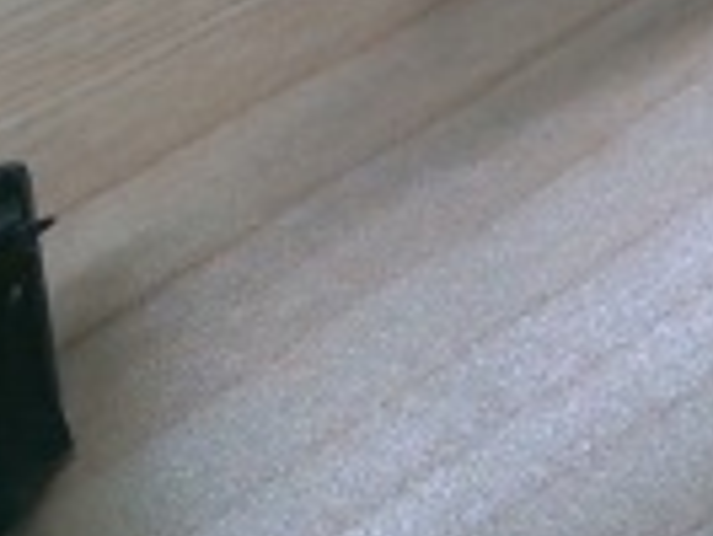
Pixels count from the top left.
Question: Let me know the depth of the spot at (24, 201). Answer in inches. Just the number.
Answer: 3.3

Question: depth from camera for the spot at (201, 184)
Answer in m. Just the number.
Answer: 0.111

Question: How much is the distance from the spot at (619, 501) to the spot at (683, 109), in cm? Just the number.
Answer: 3.7

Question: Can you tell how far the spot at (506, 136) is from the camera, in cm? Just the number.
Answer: 10.9

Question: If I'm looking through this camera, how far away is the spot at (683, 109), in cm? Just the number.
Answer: 10.7

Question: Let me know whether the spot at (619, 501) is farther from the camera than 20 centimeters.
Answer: nope

